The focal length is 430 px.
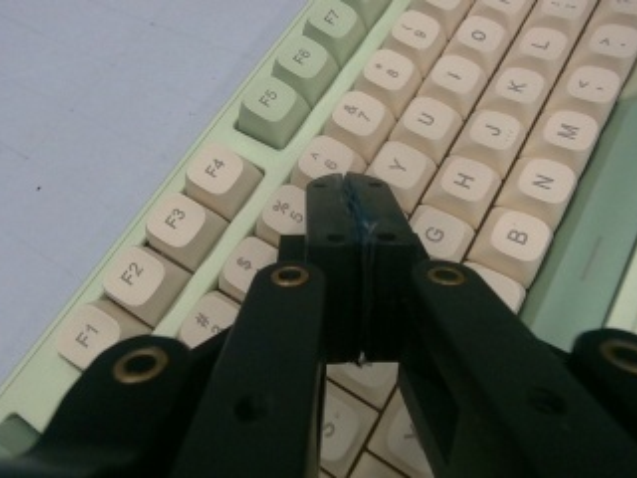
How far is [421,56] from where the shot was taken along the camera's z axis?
5.51 inches

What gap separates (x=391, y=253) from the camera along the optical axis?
0.273 feet

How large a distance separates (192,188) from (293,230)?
34 mm

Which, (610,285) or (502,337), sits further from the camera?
(610,285)

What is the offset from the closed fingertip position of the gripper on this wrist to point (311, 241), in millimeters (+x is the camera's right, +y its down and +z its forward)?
(-7, 5, -23)

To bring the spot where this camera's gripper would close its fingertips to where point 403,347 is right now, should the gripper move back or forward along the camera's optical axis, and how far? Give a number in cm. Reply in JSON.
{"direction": "back", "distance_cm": 2.2}

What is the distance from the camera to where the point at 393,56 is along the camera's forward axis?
0.455 ft

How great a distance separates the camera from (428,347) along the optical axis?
7.1cm

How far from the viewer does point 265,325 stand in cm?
6.6

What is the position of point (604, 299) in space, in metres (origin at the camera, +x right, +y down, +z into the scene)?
(0.072, 0.015, 0.107)

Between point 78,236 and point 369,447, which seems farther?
point 78,236

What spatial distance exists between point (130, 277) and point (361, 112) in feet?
0.27

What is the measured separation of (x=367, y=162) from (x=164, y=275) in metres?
0.07

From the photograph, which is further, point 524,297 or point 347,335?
point 524,297

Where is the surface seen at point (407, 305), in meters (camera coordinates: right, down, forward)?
(0.017, 0.013, 0.082)

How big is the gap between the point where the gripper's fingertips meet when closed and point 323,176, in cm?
2.2

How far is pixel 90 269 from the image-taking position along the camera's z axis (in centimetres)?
16.6

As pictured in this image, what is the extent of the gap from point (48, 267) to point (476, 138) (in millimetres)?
164

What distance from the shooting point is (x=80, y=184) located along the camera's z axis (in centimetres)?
18.4

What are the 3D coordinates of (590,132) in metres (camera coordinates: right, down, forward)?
(0.078, -0.031, 0.123)

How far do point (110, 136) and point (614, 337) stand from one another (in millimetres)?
197

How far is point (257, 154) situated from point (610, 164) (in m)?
0.10

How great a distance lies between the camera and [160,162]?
182 millimetres

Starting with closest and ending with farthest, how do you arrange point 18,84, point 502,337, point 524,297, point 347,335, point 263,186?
1. point 502,337
2. point 347,335
3. point 524,297
4. point 263,186
5. point 18,84

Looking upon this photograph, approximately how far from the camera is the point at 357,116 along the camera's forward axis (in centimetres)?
13.2

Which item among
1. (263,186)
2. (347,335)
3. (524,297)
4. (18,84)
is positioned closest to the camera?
(347,335)

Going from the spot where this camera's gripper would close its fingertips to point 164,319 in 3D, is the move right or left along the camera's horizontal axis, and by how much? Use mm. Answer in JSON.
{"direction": "left", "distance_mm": 48}
